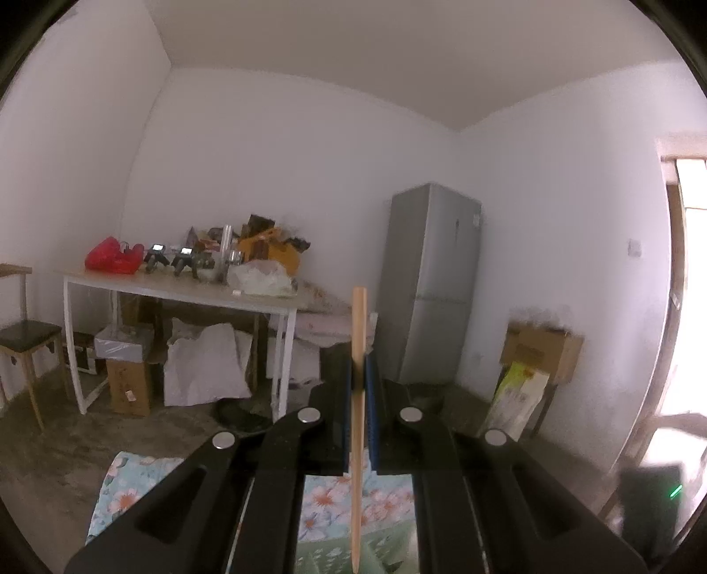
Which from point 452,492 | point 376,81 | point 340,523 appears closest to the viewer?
point 452,492

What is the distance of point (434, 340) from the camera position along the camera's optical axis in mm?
2076

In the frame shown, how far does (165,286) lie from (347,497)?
1016 millimetres

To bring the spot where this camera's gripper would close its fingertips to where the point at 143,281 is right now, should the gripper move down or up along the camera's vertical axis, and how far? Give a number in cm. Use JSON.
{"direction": "up", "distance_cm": 10.0}

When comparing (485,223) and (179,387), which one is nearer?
(179,387)

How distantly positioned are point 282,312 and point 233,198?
1465 millimetres

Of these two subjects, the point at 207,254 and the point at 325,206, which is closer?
the point at 207,254

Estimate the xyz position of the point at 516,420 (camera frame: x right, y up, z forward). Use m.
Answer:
(0.878, -0.662, 1.158)

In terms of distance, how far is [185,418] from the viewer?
1115 mm

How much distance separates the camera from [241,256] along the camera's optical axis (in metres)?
1.300

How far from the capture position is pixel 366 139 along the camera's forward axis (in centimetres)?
226.9

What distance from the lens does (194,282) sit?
1099mm

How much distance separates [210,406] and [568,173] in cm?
280.2

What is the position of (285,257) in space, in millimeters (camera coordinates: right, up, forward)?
(-468, 275, 1806)

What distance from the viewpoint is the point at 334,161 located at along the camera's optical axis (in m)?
2.201

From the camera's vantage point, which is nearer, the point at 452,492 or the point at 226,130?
the point at 452,492

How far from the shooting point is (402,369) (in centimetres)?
201.5

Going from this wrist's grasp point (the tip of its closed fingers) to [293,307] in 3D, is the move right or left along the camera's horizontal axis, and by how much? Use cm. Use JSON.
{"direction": "left", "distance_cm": 23.1}

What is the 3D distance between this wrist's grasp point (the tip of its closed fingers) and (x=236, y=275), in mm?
1060

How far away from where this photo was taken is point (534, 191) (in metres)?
1.630

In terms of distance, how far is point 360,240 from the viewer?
2380mm

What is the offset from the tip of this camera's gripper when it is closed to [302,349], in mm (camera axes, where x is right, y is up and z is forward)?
(-354, -330, 1721)

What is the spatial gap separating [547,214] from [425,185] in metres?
0.975

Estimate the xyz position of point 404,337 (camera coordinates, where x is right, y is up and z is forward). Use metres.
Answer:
(0.389, -0.308, 2.035)

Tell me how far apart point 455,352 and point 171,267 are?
2.202 m

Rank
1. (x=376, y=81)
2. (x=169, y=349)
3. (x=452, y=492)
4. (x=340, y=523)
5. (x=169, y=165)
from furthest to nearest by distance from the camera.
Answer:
(x=376, y=81), (x=169, y=165), (x=169, y=349), (x=340, y=523), (x=452, y=492)

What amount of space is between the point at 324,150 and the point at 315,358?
1.762 meters
